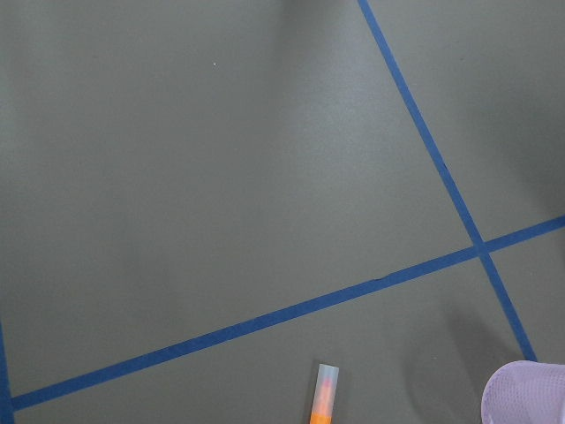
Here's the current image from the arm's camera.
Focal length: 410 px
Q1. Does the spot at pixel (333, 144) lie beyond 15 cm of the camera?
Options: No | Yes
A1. Yes

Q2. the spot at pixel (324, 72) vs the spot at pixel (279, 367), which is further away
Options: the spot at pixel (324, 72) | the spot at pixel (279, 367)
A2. the spot at pixel (324, 72)

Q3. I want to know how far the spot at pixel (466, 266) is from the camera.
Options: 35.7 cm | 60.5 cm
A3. 35.7 cm

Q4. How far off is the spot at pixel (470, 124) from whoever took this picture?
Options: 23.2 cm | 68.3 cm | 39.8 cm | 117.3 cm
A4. 39.8 cm

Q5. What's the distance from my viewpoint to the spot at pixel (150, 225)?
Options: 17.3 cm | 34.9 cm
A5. 34.9 cm

